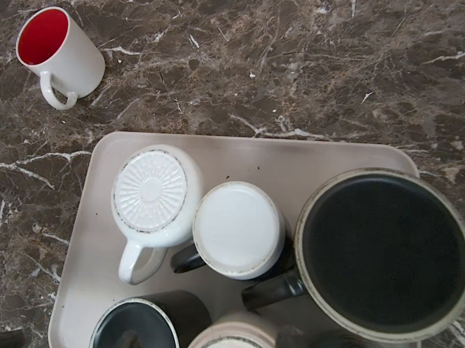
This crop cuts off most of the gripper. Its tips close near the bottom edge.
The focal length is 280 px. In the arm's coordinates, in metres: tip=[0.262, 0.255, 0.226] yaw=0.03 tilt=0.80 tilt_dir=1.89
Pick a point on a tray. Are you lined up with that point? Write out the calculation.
Tray: at (288, 165)
Spot straight below the gripper: (256, 304)
Offset right in the picture ≈ 0.036 m
Offset up in the picture ≈ 0.132 m
Picture right, in the arm's axes = (cos(yaw), sin(yaw)) = (cos(0.03), sin(0.03)) = (1.000, 0.030)
Picture up, in the arm's axes = (-sin(yaw), cos(yaw)) = (-0.030, 1.000)
Move = offset right * picture right + offset up * picture up = 0.036 * (1.000, 0.030) + 0.132 * (-0.030, 1.000) = (0.032, 0.133) m
New position = tip + move = (0.262, 0.255) + (0.032, 0.133) = (0.294, 0.388) m
Length of the move = sqrt(0.032^2 + 0.133^2) = 0.137 m
Lined up (within 0.02 m)? 0.137 >= 0.02, so no
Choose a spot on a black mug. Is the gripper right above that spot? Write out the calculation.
Black mug: at (169, 316)
Spot straight below the gripper: (256, 304)
Offset right in the picture ≈ -0.065 m
Offset up in the picture ≈ -0.008 m
Picture right, in the arm's axes = (cos(yaw), sin(yaw)) = (cos(0.03), sin(0.03)) = (1.000, 0.030)
Picture up, in the arm's axes = (-sin(yaw), cos(yaw)) = (-0.030, 1.000)
Move = offset right * picture right + offset up * picture up = -0.065 * (1.000, 0.030) + (-0.008) * (-0.030, 1.000) = (-0.065, -0.010) m
New position = tip + move = (0.262, 0.255) + (-0.065, -0.010) = (0.197, 0.245) m
Length of the move = sqrt((-0.065)^2 + (-0.010)^2) = 0.066 m
Lined up (within 0.02 m)? 0.066 >= 0.02, so no
